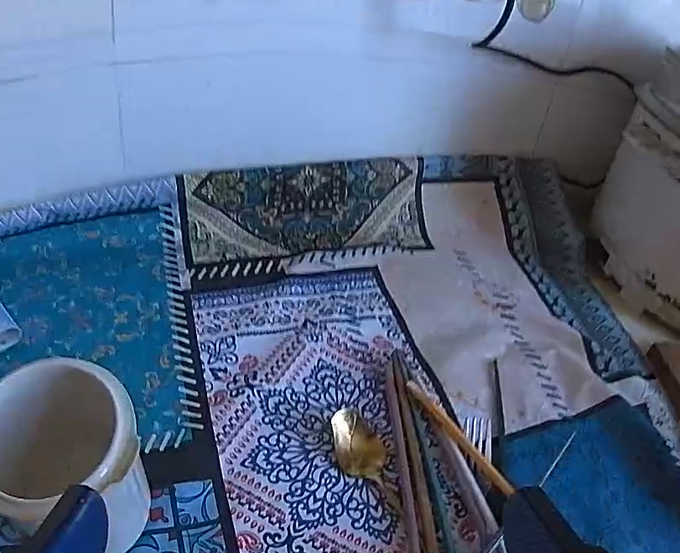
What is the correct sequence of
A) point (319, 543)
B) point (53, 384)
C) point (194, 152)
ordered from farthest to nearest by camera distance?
point (194, 152) > point (319, 543) > point (53, 384)

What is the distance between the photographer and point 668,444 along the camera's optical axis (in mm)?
344

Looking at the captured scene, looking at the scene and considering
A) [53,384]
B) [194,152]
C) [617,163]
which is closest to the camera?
[53,384]

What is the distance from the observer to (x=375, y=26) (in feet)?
1.378

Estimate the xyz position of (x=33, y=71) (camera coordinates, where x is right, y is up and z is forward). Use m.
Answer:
(-0.245, 0.179, 0.347)

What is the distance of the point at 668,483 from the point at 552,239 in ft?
0.937

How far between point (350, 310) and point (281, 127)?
17.9 centimetres

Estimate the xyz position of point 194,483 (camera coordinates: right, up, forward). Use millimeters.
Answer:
(-90, -127, 292)

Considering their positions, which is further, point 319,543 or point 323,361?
point 323,361

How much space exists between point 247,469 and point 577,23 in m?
0.526

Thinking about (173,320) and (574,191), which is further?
(574,191)

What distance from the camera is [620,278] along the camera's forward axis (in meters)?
0.506

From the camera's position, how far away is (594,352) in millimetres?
430

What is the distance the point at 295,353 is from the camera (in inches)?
15.11

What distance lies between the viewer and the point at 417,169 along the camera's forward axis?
524 mm

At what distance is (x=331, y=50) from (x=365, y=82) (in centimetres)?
4.6

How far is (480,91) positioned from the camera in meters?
0.492

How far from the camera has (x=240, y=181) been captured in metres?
0.465

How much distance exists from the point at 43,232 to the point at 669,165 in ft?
1.951

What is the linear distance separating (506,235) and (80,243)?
436 mm

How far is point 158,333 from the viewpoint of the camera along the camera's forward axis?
38.2 centimetres

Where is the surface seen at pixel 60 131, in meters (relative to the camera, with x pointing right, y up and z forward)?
(-0.237, 0.134, 0.390)

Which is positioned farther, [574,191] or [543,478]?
[574,191]
